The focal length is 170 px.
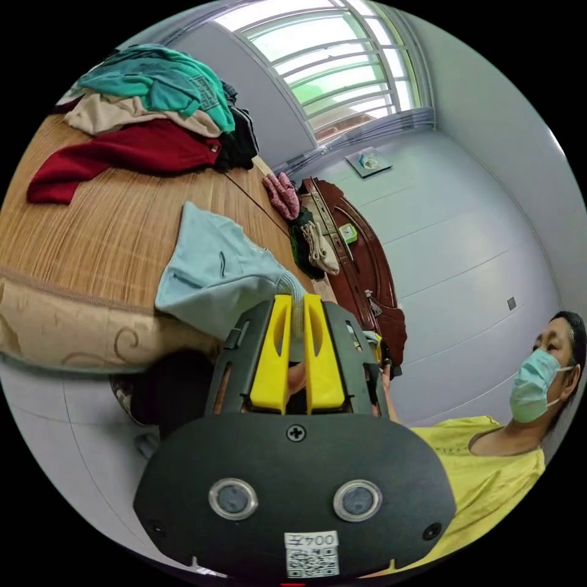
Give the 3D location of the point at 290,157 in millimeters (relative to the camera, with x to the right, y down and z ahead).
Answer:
(-72, -2007, 1972)

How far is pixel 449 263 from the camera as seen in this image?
1.244 m

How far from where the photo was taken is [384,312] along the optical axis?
1401 mm

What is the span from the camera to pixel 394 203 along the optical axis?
5.219ft

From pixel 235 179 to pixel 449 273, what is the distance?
1887 millimetres

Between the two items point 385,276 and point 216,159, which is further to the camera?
point 385,276

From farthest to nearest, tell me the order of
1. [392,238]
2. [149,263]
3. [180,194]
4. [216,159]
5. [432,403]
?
[392,238]
[432,403]
[216,159]
[180,194]
[149,263]

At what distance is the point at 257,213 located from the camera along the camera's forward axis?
883mm

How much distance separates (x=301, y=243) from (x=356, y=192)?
1323mm

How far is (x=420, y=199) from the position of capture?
1.441 meters

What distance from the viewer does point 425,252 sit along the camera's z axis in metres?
1.374

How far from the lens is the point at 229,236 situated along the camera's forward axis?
55.2 centimetres

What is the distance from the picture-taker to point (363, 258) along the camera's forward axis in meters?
1.587

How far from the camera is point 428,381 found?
116.1 cm

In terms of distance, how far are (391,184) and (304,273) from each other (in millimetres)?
1661

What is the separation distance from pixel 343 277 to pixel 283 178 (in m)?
0.959

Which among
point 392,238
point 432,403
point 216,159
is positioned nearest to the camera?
point 216,159

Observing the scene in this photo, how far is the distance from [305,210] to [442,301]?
60.10 inches

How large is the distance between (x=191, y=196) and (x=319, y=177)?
7.601 feet

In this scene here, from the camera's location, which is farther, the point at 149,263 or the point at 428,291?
the point at 428,291

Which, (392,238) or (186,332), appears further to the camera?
(392,238)

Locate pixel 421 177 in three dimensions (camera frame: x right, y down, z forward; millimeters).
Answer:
(1545, -1478, 1448)

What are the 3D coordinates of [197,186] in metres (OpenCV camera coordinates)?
(-0.359, -0.412, 0.492)
